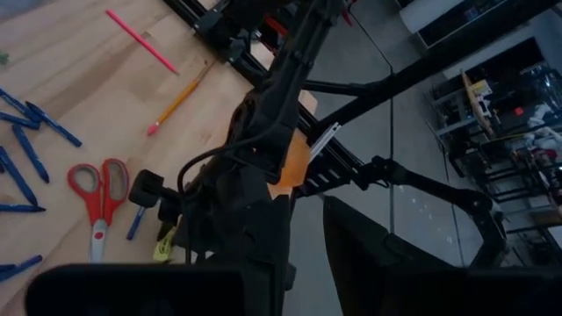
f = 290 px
Moving straight along its axis, the tool tip reaches the level of the red-handled scissors after 28.0 centimeters.
To be in line with the red-handled scissors, the fingertips should slide 30.0 centimeters to the left.
